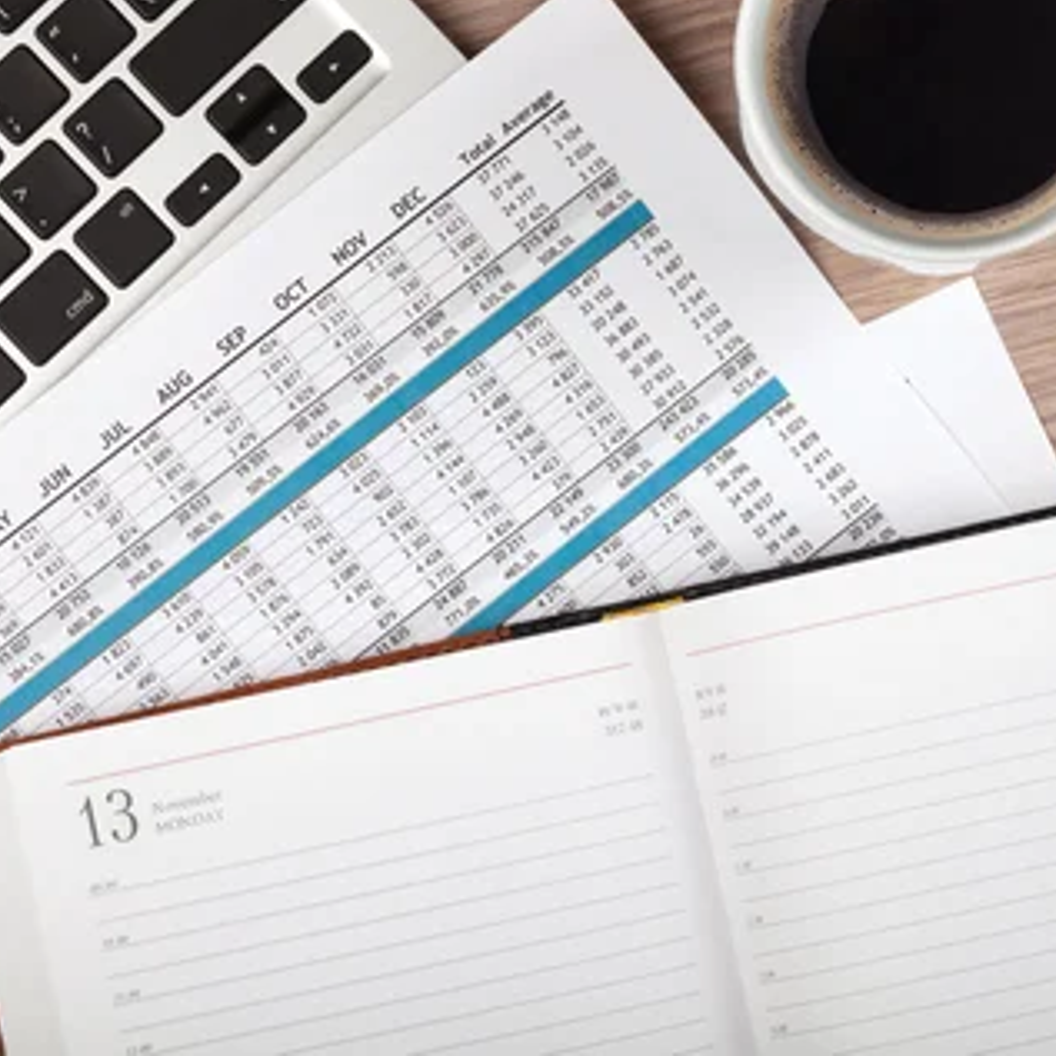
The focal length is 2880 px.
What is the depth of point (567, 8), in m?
0.620
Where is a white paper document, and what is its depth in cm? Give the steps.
Location: (974, 391)
Endpoints: (914, 304), (1051, 504)
Span in the image = sqrt((1051 - 914)**2 + (504 - 304)**2) = 242 px
Actual span ~ 5.2 cm
Depth = focal length * actual span / span in the image = 2880 * 5.2 / 242 = 61.9 cm
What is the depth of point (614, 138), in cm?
62.2
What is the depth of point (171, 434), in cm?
62.1
